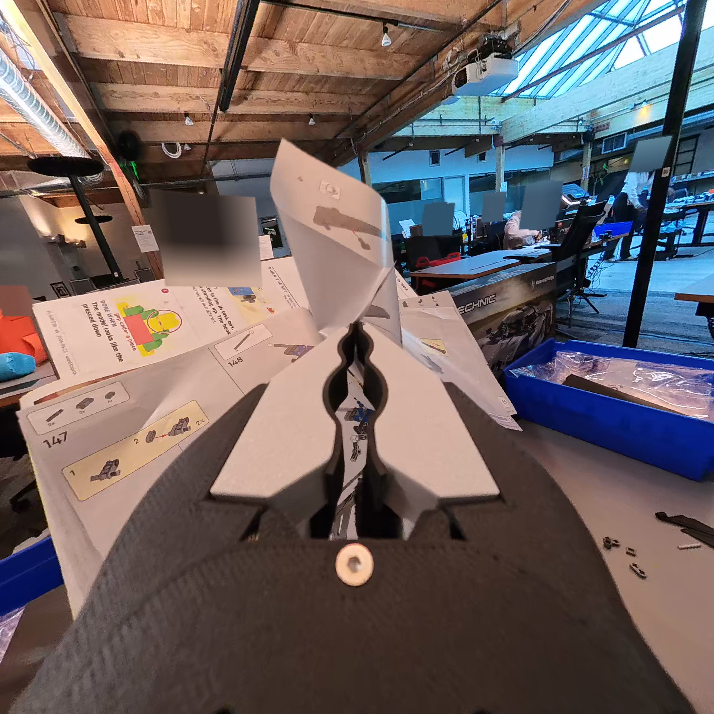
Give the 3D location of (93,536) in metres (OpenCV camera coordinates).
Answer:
(-0.175, 0.119, 0.199)

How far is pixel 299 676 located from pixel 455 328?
47.1cm

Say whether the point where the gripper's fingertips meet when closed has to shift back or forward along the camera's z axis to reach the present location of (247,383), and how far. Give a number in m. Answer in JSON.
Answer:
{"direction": "forward", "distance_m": 0.122}

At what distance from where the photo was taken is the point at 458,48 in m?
3.905

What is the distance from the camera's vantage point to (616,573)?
0.329 m

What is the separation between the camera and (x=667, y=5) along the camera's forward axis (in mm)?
3714

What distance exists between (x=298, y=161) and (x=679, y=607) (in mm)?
506

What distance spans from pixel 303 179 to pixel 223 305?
0.781ft

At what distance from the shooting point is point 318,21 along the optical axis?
3.405 meters

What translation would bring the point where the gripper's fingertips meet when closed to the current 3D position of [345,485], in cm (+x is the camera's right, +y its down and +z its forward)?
(-1.0, 11.9, 9.0)

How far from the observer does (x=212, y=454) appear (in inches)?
2.84

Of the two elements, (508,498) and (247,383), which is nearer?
(508,498)

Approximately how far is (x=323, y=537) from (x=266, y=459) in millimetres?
217

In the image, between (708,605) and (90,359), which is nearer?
(90,359)

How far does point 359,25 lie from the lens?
3.572 metres

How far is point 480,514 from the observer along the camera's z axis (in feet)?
0.198

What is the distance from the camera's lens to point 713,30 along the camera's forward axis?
3.632m

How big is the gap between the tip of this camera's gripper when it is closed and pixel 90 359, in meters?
0.256

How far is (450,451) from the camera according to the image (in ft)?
0.240

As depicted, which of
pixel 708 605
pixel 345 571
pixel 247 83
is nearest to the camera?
pixel 345 571

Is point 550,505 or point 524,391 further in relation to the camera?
point 524,391

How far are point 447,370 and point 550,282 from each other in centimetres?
43.7

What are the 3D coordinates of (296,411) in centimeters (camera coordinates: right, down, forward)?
(-1.7, 1.5, 8.4)

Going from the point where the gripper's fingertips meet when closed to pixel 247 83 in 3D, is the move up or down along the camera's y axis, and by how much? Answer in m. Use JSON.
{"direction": "up", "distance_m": 4.011}

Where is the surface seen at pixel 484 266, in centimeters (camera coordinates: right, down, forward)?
(104.8, -74.6, 245.8)

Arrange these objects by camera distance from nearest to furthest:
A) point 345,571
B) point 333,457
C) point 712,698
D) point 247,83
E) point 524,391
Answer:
point 345,571
point 333,457
point 712,698
point 524,391
point 247,83

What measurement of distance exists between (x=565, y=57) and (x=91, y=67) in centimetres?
650.1
